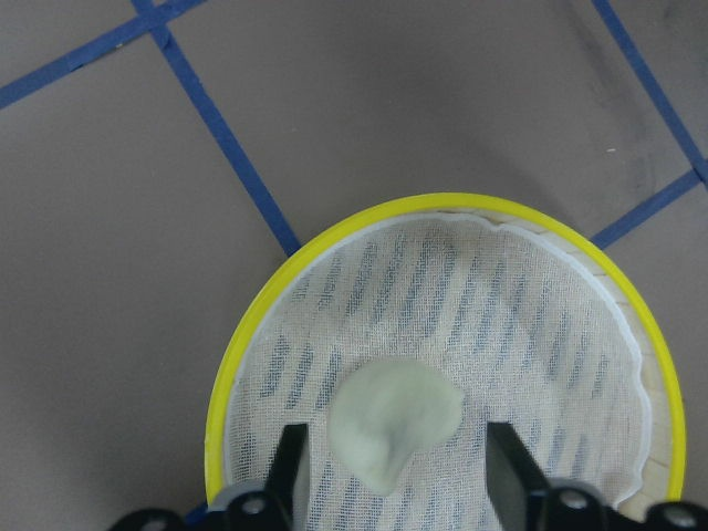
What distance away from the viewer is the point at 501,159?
0.305 meters

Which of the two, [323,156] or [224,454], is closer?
[224,454]

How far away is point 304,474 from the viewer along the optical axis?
142 mm

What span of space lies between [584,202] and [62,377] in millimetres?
311

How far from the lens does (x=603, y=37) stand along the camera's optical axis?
1.044 ft

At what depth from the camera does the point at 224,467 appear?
0.694 ft

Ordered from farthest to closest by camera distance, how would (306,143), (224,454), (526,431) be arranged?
(306,143)
(526,431)
(224,454)

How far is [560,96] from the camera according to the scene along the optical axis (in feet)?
1.024

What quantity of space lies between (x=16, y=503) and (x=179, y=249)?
6.10 inches

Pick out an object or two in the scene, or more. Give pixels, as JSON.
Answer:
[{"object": "bun", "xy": [392, 419]}]

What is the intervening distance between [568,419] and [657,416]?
0.040m

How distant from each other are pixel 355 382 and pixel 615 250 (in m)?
0.181

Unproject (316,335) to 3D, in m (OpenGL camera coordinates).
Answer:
(-0.020, -0.035, -0.248)

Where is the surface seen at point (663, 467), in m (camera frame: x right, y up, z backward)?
(0.140, -0.094, -0.235)

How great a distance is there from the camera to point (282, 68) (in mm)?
291

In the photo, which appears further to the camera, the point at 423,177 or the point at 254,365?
the point at 423,177

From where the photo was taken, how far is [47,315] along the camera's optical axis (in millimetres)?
269

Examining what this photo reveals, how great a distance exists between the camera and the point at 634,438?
24.6 cm
